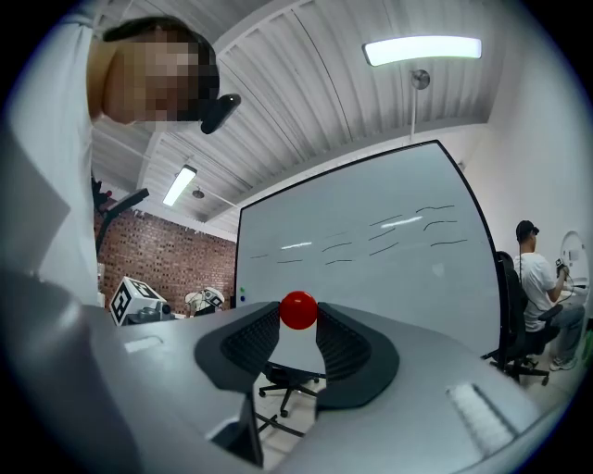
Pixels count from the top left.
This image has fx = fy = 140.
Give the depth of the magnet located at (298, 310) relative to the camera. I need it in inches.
The magnet located at (298, 310) sits about 3.9 inches away.
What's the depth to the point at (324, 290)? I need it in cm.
50.5 centimetres or so.
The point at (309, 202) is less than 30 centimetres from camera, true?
No
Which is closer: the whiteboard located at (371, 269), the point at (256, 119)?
The whiteboard located at (371, 269) sits closer.
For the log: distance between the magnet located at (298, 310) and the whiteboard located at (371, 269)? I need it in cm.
The distance is about 43.5 centimetres.
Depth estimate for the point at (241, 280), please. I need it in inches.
I'd say 29.1 inches.
